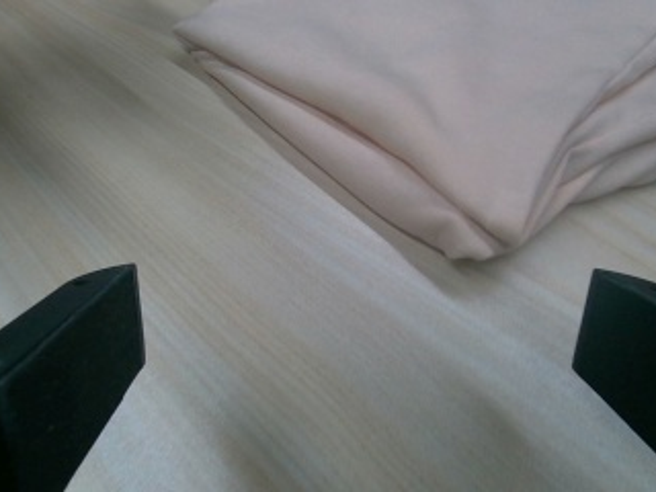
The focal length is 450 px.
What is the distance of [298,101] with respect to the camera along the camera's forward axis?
16.5 cm

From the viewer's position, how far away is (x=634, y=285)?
3.06 inches

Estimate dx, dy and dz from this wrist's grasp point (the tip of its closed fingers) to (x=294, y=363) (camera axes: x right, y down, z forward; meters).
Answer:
(-0.014, 0.026, 0.011)

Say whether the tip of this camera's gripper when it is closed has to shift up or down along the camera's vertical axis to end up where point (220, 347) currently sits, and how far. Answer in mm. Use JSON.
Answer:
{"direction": "down", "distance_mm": 23}

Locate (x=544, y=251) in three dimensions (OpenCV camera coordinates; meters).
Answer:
(0.066, 0.002, 0.138)

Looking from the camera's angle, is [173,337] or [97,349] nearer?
[97,349]

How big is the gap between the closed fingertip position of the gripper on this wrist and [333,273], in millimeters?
26

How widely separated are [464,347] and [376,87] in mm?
89

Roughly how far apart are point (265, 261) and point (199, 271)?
0.84 inches

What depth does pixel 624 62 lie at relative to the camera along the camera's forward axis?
15.5cm

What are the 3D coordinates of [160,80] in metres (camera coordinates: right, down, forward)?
(-0.074, -0.073, 0.195)

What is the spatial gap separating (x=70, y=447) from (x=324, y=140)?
0.120m

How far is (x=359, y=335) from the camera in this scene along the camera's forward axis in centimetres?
12.7

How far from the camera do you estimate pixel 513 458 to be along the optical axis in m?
0.108

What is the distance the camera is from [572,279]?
13.3cm

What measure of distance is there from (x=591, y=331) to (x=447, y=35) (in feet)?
0.429

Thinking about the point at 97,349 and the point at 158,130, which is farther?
the point at 158,130

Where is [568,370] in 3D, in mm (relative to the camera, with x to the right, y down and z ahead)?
(63, 33, 119)

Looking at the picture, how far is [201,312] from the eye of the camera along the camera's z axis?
0.439ft

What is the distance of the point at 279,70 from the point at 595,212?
11.9 centimetres

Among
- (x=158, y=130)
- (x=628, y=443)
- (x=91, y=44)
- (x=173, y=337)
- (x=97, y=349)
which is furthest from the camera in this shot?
(x=91, y=44)

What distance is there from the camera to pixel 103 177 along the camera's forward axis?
166mm

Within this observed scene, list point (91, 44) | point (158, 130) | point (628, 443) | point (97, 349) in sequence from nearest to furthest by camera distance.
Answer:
1. point (97, 349)
2. point (628, 443)
3. point (158, 130)
4. point (91, 44)

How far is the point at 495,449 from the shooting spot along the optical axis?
0.360 feet

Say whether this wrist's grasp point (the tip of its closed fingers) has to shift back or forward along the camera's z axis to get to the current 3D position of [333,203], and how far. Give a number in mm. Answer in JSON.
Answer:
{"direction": "forward", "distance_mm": 40}

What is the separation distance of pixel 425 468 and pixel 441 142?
0.294 ft

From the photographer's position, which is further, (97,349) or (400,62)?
(400,62)
